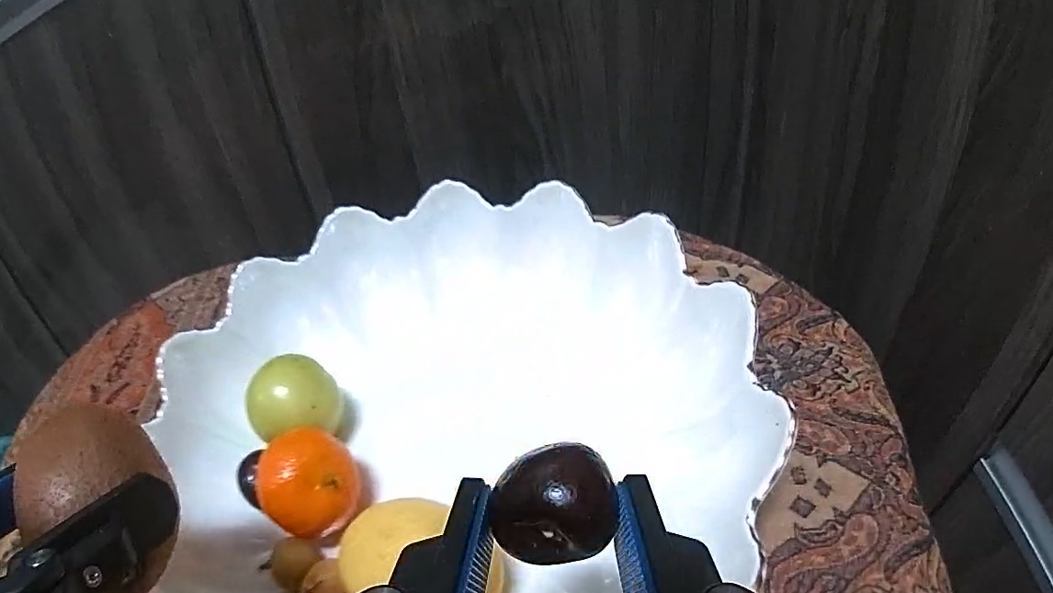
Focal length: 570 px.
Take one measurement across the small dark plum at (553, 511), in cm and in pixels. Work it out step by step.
Real size ≈ 2.5 cm
Edge pixels: (553, 445), (553, 564)
Size in the image = 564 − 445 = 119 px
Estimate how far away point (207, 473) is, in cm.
23.1
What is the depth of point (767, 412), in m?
0.193
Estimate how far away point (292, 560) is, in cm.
20.6
